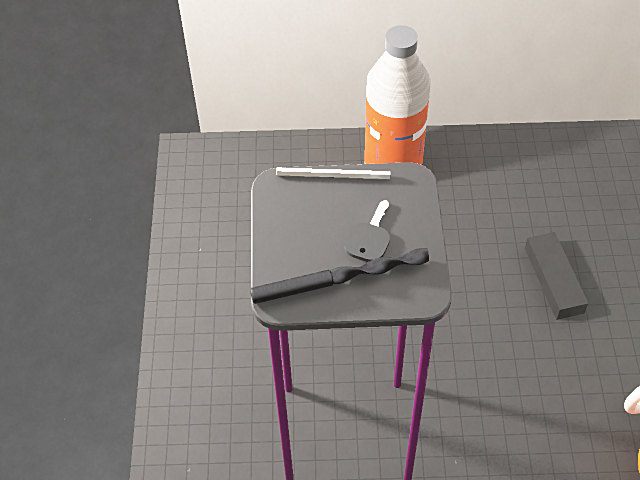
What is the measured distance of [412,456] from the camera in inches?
32.54

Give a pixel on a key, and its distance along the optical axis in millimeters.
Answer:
(368, 237), 660 millimeters

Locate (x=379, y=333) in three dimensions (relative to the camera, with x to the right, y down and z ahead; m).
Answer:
(0.058, 0.090, 0.982)

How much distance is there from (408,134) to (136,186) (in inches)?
45.79

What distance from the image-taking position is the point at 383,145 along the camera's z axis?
1026 mm

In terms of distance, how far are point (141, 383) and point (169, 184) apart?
0.238 meters

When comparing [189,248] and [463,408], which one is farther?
[189,248]

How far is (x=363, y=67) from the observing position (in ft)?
4.968

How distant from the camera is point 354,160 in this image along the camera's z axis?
3.629 feet

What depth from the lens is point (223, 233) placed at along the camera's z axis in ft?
3.455

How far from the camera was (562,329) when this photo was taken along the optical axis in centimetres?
98.1

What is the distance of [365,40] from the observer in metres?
1.470

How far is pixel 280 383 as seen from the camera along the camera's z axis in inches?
28.05

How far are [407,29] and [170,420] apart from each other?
423 mm

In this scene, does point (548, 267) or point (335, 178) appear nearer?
point (335, 178)

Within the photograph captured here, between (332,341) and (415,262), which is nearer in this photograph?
(415,262)

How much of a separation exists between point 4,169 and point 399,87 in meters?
1.359

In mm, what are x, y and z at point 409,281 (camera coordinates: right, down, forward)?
(57, 26, 644)
